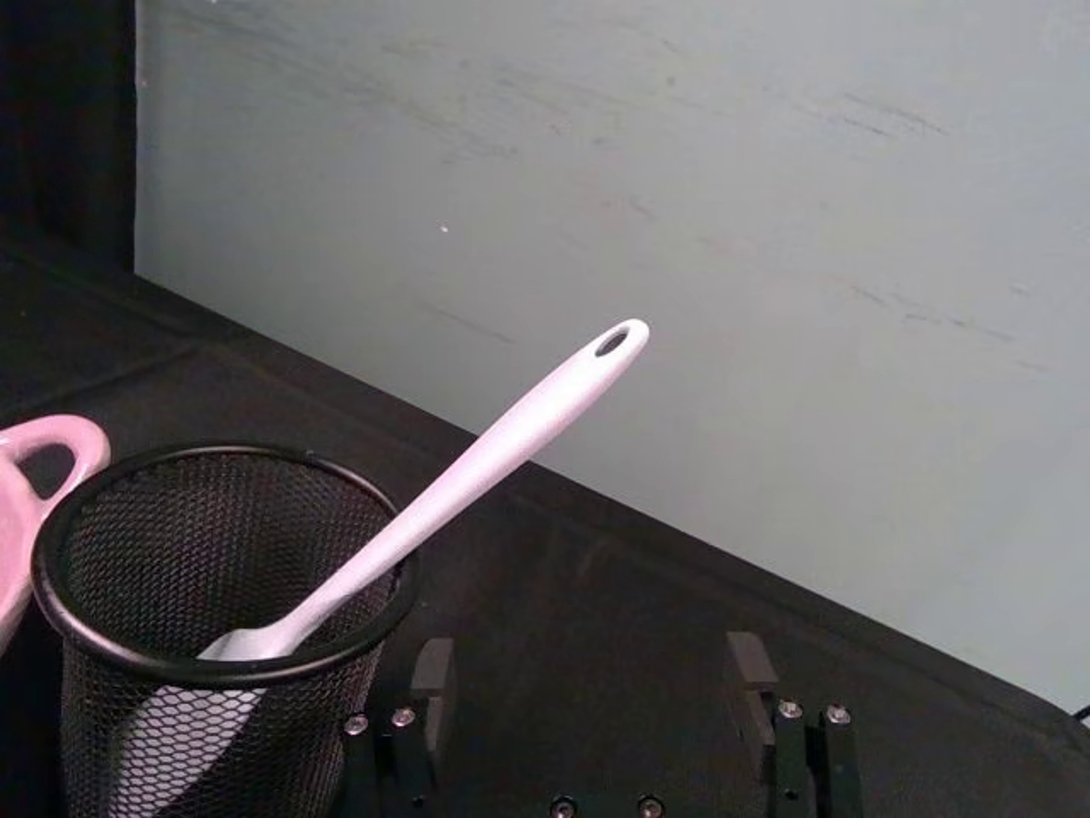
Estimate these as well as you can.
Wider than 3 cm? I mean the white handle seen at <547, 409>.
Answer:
No
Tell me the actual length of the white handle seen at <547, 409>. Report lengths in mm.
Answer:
About 121 mm
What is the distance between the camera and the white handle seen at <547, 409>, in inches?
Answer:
About 6.9 in
